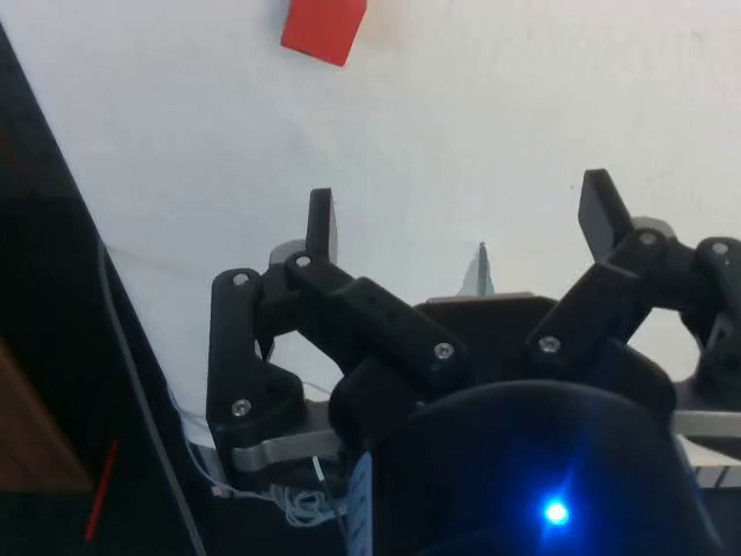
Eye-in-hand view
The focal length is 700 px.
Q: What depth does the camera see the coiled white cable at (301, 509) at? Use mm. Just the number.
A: 1068
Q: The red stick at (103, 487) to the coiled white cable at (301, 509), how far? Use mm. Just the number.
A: 346
